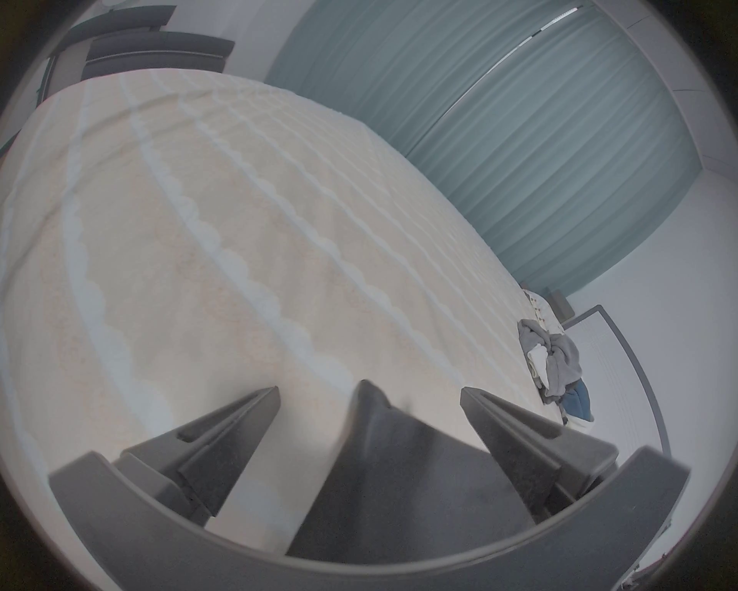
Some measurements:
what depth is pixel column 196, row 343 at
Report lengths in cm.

From the lens, pixel column 196, row 343 is about 7.3cm away.

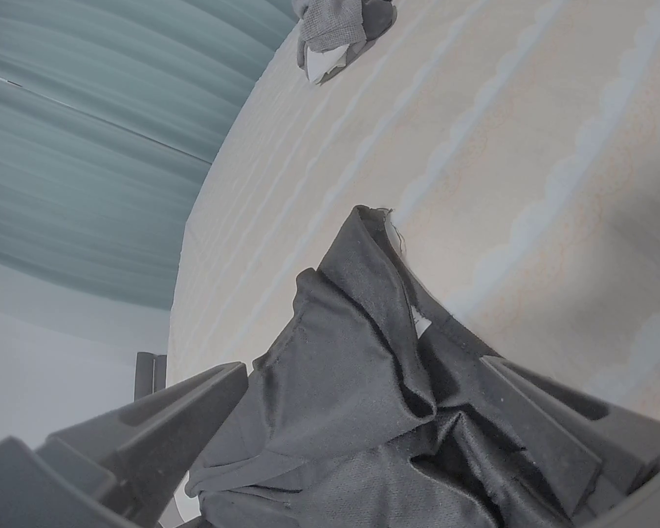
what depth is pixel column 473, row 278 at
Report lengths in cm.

From the lens, pixel column 473, row 278 is about 11.9cm away.

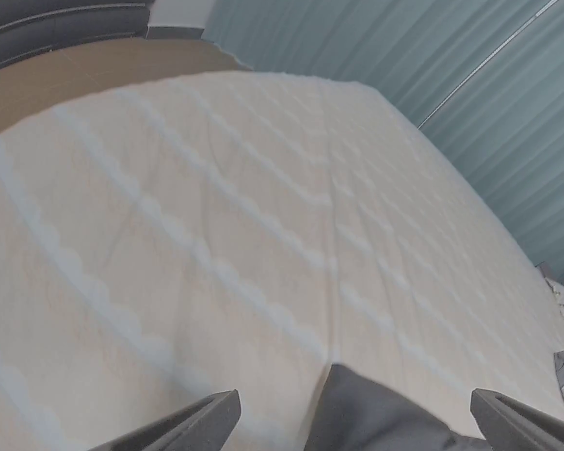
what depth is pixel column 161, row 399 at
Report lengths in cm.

From the lens, pixel column 161, row 399 is about 12.3cm away.

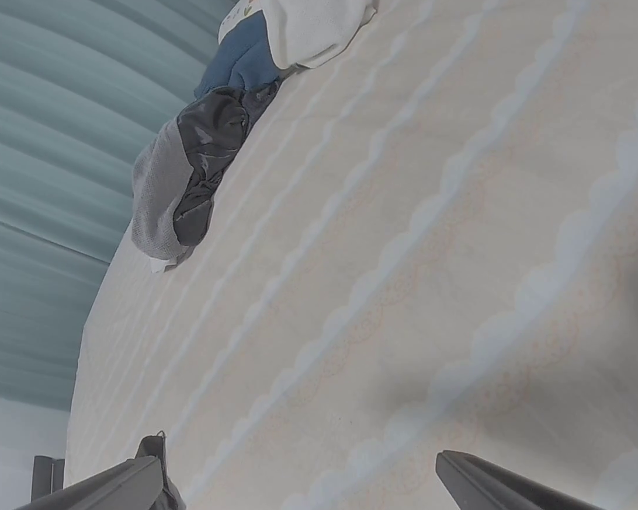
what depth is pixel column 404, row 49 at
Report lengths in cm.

From the lens, pixel column 404, row 49 is about 25.8cm away.

